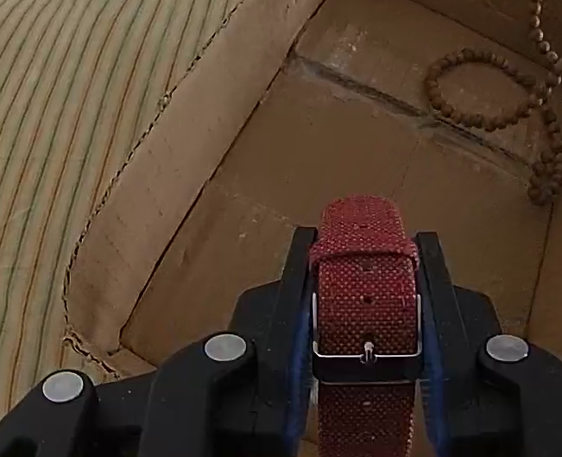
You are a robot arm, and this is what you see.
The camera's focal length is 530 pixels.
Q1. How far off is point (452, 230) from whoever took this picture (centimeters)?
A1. Its depth is about 23.1 centimeters.

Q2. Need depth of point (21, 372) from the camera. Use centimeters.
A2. I'd estimate 19.2 centimeters.

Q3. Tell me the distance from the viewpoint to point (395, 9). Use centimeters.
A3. Its depth is about 27.7 centimeters.

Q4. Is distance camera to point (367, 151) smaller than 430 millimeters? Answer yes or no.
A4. yes

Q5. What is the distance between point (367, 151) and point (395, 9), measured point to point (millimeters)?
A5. Roughly 97 millimeters in a straight line.

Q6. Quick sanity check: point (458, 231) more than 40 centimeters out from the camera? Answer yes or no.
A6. no

